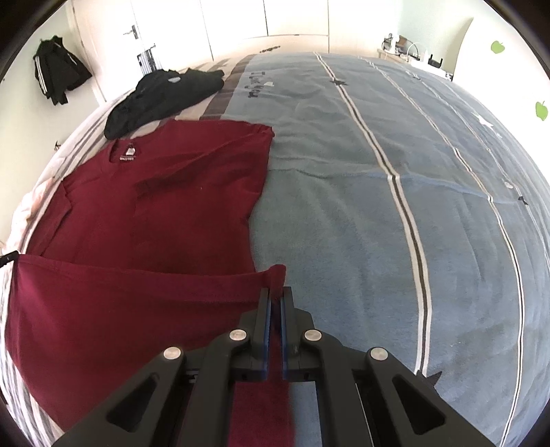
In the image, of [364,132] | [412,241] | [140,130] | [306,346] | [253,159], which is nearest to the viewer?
[306,346]

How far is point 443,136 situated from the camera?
261 mm

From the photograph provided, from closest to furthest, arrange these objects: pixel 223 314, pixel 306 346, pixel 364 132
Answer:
1. pixel 306 346
2. pixel 223 314
3. pixel 364 132

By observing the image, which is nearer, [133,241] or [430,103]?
[133,241]

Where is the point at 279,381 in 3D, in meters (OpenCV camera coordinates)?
(0.003, 0.091, 0.115)

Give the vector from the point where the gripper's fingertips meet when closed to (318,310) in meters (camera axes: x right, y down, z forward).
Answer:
(0.030, 0.015, 0.019)

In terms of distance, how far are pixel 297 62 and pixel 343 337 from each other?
70.0 centimetres

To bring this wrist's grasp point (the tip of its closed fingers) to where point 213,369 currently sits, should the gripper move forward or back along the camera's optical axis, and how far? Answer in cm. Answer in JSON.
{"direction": "back", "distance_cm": 7.4}

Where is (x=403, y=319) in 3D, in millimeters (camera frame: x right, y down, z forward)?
(100, 62, 136)

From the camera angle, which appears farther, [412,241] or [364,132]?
[364,132]

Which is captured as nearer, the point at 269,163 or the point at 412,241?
the point at 412,241

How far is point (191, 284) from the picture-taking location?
145mm

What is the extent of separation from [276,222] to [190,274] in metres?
0.087

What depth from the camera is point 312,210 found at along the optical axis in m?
0.192

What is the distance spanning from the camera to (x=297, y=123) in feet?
0.928

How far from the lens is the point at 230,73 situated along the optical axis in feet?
1.527

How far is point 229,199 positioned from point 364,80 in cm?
48.8

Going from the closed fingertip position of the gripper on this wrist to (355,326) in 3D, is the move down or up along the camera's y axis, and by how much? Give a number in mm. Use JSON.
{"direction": "down", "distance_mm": 27}

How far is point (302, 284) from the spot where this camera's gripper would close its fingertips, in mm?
35

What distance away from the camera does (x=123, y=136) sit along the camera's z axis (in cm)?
34.0

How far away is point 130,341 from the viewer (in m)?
0.126

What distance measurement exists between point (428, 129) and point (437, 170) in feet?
0.426

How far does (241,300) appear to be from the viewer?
0.464 ft

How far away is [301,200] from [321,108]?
222 millimetres

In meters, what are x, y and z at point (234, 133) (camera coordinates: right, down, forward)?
(-0.055, -0.144, 0.259)

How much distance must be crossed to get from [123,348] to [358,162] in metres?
0.302

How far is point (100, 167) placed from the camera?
11.16 inches
